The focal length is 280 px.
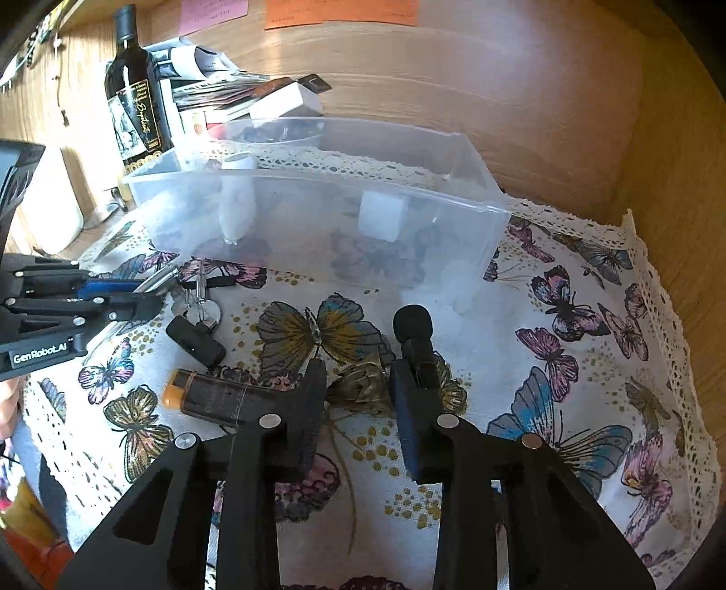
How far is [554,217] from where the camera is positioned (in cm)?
25.4

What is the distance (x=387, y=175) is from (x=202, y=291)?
22.6cm

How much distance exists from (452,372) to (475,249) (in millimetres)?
65

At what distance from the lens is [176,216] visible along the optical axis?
0.160 m

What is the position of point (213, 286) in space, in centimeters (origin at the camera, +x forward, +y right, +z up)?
(17.1, -9.7, 1.0)

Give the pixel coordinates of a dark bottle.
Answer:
(137, 90)

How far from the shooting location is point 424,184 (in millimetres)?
278

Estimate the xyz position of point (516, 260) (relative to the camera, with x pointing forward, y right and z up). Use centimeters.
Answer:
(20.6, 13.3, 3.4)

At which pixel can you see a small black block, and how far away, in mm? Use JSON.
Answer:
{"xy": [197, 341], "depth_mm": 138}

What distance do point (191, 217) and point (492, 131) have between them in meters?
0.343

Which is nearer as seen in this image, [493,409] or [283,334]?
[493,409]

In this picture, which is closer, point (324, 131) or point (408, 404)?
point (408, 404)

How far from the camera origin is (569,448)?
0.105m

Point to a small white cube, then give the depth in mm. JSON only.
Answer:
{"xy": [382, 220], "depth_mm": 136}

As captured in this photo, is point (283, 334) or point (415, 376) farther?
point (283, 334)

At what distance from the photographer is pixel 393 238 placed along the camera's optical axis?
5.64 inches

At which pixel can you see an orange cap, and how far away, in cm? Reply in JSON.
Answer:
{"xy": [174, 390], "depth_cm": 11.1}

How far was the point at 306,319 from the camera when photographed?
15.7cm

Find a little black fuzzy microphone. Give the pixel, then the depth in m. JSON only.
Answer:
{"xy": [416, 331], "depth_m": 0.130}

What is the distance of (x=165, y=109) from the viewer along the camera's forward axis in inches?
8.54

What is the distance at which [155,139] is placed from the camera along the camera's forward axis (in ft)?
0.727

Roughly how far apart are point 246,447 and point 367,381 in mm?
69
